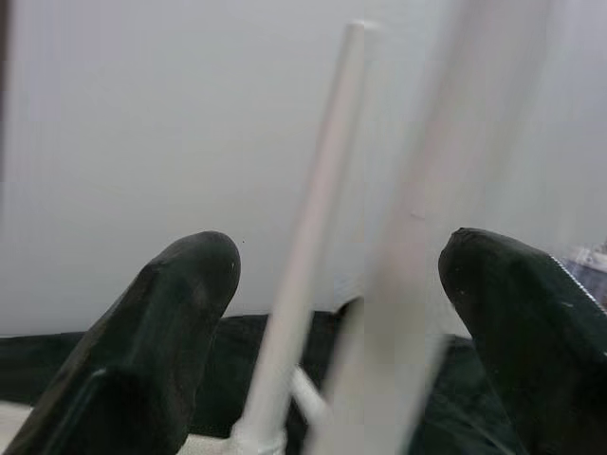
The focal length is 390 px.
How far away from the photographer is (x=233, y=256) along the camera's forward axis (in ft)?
0.33

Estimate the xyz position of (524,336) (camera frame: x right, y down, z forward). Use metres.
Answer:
(0.037, 0.019, 0.066)

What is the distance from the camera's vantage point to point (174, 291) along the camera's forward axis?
0.07 m

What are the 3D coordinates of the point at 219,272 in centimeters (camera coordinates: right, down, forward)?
(-2.1, 1.0, 8.8)

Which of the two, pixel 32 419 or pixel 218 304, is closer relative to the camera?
pixel 32 419

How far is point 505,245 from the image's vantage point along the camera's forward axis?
8.1cm

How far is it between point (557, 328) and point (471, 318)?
0.087 feet

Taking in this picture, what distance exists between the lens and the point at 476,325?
3.27 inches

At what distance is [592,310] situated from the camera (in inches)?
2.44

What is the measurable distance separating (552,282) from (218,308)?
67mm

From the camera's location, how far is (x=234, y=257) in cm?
10.2

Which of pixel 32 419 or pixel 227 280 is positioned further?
pixel 227 280

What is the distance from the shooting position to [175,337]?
0.06m

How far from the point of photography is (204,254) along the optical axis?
0.275ft

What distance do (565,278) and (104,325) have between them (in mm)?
79

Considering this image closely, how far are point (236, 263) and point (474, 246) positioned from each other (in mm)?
60

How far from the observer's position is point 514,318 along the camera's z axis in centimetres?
6.9

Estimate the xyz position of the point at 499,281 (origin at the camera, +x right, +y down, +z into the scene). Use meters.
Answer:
(0.037, 0.010, 0.075)

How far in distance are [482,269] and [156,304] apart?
6.5 centimetres
